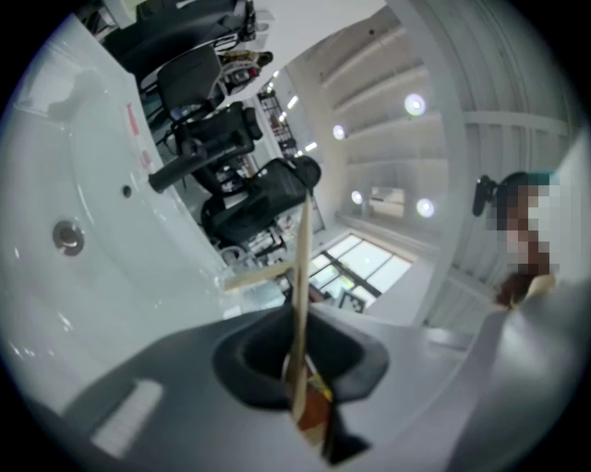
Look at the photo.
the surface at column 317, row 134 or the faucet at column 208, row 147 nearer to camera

the faucet at column 208, row 147

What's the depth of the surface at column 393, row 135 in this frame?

approx. 11.3ft

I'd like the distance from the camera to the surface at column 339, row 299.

approx. 0.8ft

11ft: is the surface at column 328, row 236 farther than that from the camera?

yes

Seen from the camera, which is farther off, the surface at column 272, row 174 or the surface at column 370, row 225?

the surface at column 370, row 225

